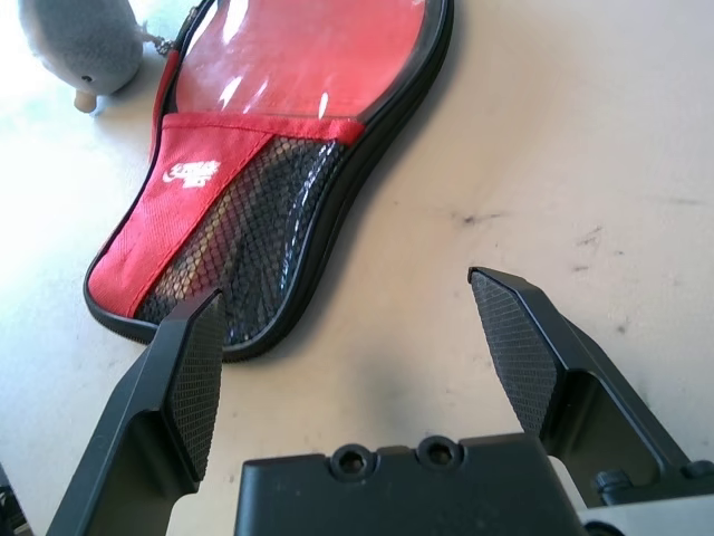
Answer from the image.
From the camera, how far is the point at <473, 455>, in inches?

2.5 inches

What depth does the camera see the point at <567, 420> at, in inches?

3.5 inches

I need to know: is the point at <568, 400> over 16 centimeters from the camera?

No

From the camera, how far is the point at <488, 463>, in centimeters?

6.1 centimeters

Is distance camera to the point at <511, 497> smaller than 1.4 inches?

No

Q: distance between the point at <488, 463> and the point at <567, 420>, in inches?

1.4 inches

